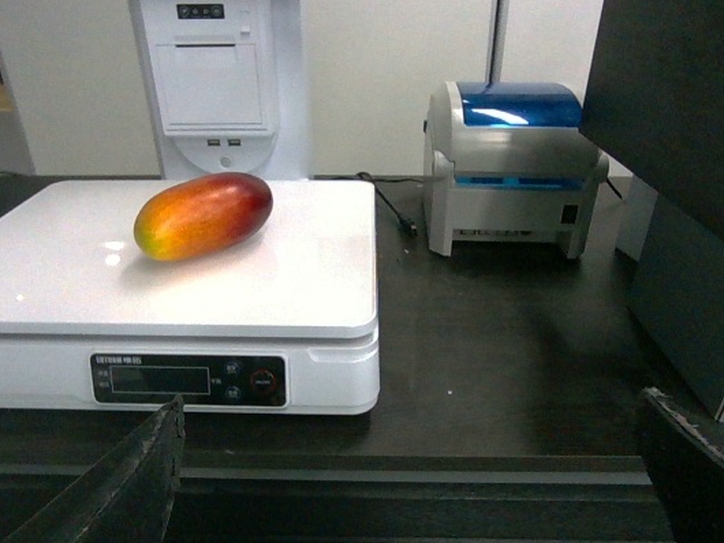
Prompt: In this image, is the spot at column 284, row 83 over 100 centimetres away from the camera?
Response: Nope.

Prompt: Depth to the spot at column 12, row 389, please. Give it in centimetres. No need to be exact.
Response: 38 centimetres.

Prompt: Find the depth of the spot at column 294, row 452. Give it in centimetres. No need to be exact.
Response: 38 centimetres.

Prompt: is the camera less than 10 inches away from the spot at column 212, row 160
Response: Nope.

